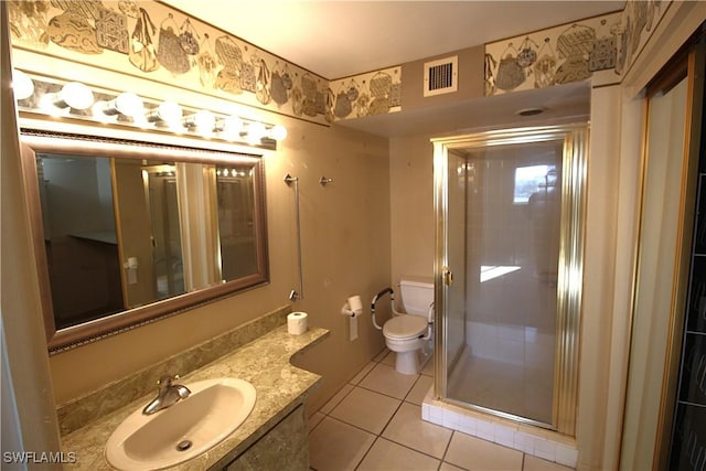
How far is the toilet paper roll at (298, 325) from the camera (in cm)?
191.4
